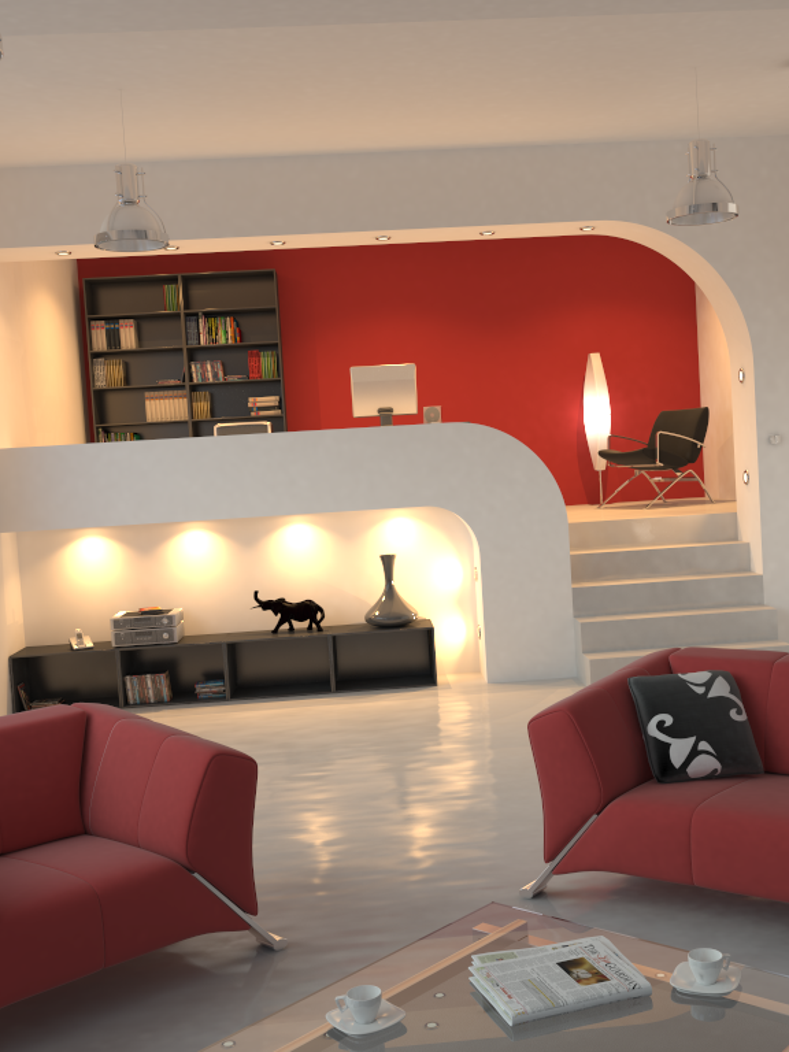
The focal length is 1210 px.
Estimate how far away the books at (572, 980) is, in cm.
281.4
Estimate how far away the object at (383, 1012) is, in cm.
267.8
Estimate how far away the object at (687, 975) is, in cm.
276.8
